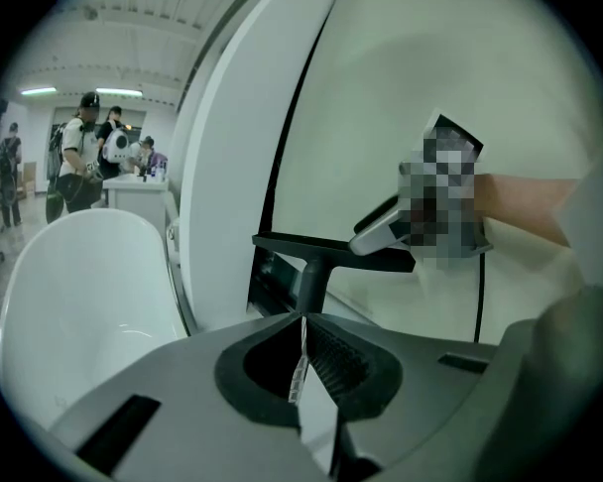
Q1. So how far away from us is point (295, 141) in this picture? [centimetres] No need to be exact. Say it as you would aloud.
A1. Thirty-four centimetres.

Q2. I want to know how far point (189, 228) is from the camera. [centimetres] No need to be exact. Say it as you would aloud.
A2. Thirty-one centimetres.

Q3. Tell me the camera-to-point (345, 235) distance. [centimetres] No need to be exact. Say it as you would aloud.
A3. Twenty-eight centimetres.

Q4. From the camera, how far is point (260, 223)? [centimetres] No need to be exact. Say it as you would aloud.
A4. Forty-five centimetres.

